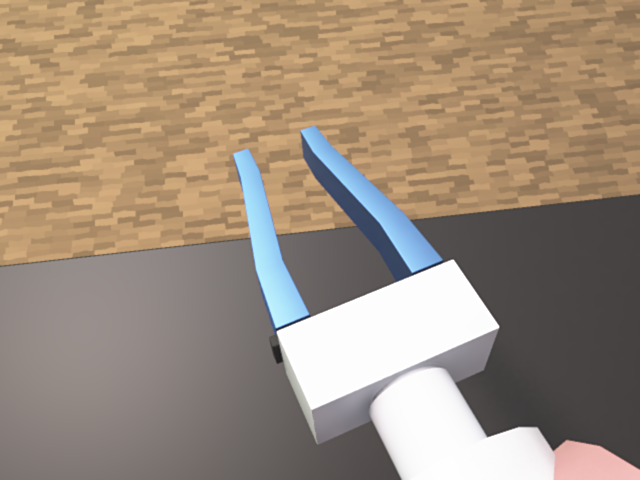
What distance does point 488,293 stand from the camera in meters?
0.564

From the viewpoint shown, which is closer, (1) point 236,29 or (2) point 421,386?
(2) point 421,386

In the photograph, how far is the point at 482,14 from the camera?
5.401 ft

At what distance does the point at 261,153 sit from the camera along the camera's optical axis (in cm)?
147.3

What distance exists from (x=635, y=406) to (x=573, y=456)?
0.331 meters

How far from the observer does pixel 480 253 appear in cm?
57.9

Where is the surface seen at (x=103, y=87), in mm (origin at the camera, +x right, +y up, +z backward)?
(-514, 362, -1533)

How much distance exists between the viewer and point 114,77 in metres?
1.544

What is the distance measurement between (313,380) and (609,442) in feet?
1.154

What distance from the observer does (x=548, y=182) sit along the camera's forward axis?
146.1 cm

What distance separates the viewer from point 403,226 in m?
0.333

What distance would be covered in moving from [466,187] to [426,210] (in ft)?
0.363

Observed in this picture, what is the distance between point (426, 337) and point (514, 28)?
152.9cm

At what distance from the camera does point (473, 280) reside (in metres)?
0.569

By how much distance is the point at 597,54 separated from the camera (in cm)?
160.5

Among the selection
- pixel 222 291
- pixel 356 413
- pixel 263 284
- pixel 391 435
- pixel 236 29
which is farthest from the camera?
pixel 236 29

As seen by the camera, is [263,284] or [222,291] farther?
[222,291]

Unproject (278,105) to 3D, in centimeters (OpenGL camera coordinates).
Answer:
(-9.8, 31.7, -152.4)

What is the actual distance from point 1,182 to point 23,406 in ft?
3.464

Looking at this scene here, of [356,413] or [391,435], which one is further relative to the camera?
[356,413]

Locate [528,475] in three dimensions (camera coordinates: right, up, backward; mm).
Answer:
(76, -86, -236)

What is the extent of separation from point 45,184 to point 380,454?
3.825 ft

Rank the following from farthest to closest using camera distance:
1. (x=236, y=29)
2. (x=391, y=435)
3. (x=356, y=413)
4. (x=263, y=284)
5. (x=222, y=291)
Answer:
1. (x=236, y=29)
2. (x=222, y=291)
3. (x=263, y=284)
4. (x=356, y=413)
5. (x=391, y=435)
